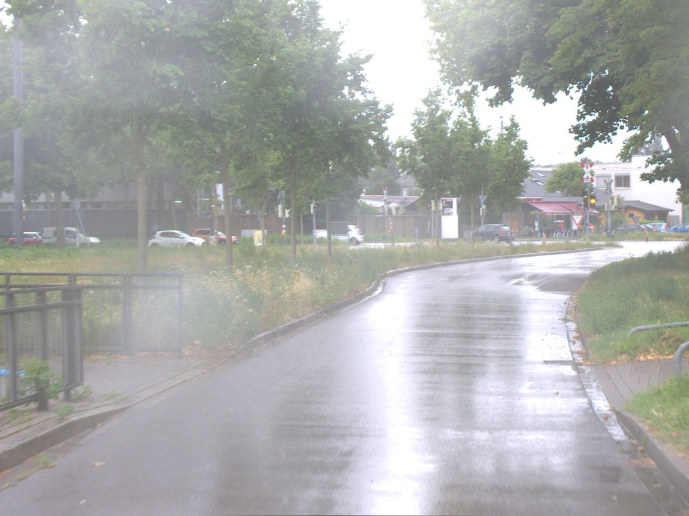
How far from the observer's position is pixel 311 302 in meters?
23.0

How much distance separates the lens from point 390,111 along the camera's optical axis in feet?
131

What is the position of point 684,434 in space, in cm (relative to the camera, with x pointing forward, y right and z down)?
(1001, 231, 119)

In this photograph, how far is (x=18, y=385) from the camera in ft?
35.6

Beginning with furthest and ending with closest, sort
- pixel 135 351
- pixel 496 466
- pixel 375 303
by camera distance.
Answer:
pixel 375 303 → pixel 135 351 → pixel 496 466

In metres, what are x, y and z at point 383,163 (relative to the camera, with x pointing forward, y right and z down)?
(34.05, 0.89, -2.18)

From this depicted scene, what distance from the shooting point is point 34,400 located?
1121 centimetres

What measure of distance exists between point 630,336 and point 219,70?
22.1 feet

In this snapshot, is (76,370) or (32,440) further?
(76,370)

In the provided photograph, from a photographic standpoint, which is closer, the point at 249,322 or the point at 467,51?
the point at 249,322

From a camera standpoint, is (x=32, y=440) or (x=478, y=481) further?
(x=32, y=440)

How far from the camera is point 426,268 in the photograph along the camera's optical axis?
48.7 m

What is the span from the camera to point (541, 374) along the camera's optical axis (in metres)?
15.8

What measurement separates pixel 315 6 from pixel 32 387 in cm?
2368

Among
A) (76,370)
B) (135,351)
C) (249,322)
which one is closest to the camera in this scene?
(76,370)

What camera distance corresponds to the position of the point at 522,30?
122 ft

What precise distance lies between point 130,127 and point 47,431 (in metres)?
10.3

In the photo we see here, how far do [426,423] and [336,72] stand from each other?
71.5ft

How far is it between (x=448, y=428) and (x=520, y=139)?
6254 cm

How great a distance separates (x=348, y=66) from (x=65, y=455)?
23.7m

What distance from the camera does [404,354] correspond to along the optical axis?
17.6 meters

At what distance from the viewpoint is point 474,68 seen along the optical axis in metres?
37.7

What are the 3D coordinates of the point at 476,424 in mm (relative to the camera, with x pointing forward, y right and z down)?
(11803, 1056, 1321)
